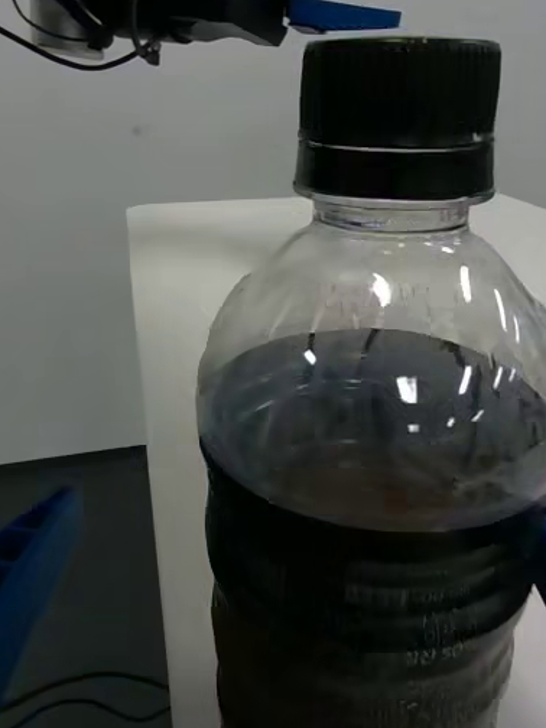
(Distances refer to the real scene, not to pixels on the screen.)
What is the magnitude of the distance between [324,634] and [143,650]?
3.780 ft

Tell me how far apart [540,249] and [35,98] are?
101.6cm

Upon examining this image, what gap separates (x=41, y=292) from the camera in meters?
1.33

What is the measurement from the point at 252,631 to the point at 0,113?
1.28 m

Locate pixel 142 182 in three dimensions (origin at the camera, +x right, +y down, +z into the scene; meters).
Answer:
(-0.294, -0.408, 1.263)

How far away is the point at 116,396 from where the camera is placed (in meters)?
1.51

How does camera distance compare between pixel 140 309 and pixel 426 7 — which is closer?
pixel 140 309

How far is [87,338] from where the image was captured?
1412mm

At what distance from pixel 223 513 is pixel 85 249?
4.301 ft

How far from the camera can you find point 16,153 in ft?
3.83

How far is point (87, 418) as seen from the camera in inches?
59.92

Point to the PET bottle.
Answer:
[379,503]

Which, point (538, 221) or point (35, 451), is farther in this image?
point (35, 451)

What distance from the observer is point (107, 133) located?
1.19 m

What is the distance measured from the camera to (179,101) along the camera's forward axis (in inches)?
47.19

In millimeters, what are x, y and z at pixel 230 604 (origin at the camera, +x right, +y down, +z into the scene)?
(-8, 43, 104)

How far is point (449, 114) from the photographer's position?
7.6 centimetres
